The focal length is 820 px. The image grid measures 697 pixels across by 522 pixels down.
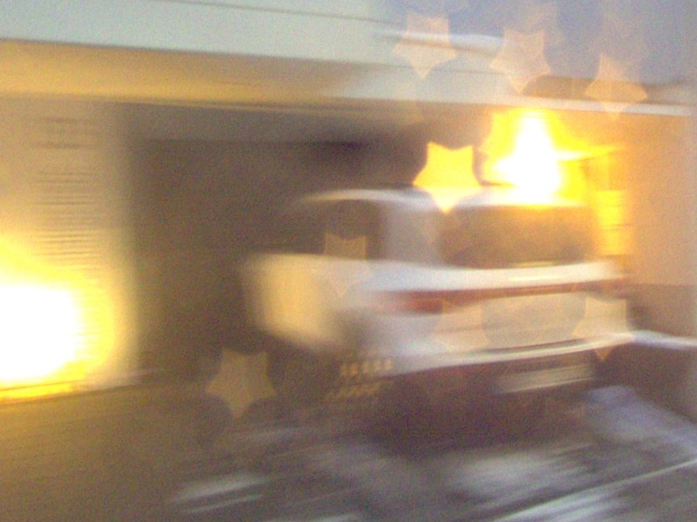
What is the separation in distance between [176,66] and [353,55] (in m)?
1.25

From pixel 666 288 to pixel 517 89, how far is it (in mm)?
3599

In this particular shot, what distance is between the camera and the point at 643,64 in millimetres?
10381

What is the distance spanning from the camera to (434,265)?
508 centimetres

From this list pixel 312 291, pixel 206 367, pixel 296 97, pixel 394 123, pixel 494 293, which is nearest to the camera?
pixel 494 293

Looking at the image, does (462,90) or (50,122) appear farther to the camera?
(462,90)

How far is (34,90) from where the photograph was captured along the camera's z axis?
6917 millimetres

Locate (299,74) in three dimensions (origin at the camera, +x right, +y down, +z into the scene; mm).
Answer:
(-350, -1379, 6402)

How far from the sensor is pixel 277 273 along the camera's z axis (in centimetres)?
756

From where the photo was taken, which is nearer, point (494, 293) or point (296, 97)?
point (494, 293)

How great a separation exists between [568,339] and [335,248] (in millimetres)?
2003

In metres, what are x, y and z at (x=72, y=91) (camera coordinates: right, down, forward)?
(-2.16, -1.31, 7.02)

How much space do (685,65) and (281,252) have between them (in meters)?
5.68

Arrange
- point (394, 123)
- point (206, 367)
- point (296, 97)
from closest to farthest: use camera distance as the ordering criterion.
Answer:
point (296, 97) < point (206, 367) < point (394, 123)

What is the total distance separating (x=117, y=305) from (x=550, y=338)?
4.09 m

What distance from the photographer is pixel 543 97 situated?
8.77 meters

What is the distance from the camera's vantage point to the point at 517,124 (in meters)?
10.3

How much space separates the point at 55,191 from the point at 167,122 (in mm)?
1834

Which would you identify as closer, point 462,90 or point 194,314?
point 462,90

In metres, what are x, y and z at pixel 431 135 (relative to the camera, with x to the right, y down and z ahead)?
(0.96, -1.39, 9.29)

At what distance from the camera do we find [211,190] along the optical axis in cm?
983

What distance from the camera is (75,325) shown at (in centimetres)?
717

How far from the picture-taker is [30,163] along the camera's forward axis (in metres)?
7.04
